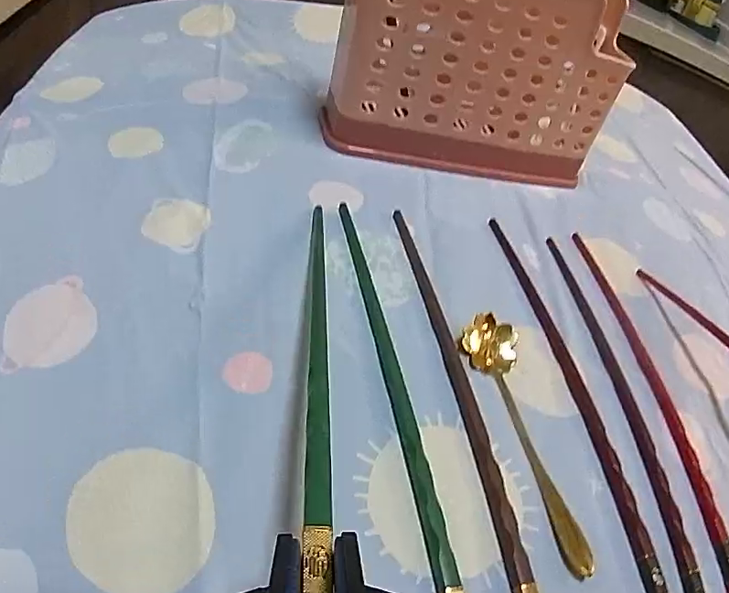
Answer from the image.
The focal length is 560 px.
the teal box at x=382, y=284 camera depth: no teal box visible
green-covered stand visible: no
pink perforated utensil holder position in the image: x=470, y=55
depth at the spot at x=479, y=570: 6.9 in
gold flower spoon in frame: yes
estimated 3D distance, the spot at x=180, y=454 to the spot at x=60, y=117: 10.4 in
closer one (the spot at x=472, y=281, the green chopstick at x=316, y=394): the green chopstick at x=316, y=394
